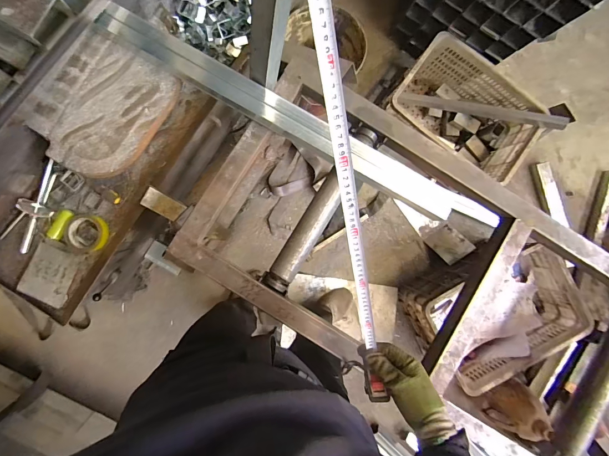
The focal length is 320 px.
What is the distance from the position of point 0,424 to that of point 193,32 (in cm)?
128.3

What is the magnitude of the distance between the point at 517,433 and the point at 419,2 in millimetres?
1652

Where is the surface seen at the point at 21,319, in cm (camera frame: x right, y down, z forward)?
(-120.7, 39.1, 128.5)

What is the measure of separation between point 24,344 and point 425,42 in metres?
2.059

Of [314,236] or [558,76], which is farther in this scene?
[558,76]

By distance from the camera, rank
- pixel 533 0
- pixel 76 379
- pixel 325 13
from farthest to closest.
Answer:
pixel 76 379
pixel 533 0
pixel 325 13

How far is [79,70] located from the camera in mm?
653

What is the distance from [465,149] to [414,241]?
445mm

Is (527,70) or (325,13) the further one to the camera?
(527,70)

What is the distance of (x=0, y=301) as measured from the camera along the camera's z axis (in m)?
1.266

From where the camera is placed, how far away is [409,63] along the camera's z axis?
1.420 metres

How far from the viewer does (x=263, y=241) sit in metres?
1.390

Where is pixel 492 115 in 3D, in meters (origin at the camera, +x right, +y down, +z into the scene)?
(0.770, -0.474, 1.388)

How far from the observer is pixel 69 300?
2.685 ft

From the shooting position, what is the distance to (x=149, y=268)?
4.376ft

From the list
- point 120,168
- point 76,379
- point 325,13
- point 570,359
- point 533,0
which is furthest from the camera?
point 570,359

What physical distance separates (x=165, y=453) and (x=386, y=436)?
1.504 m

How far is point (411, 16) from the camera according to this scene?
1266 mm

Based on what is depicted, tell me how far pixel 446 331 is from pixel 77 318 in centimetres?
133.1

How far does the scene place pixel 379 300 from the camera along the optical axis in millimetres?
1428

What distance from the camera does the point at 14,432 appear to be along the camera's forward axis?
913mm

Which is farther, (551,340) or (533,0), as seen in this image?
(551,340)

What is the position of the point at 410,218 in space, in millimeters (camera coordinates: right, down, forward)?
(464, -50, 1484)
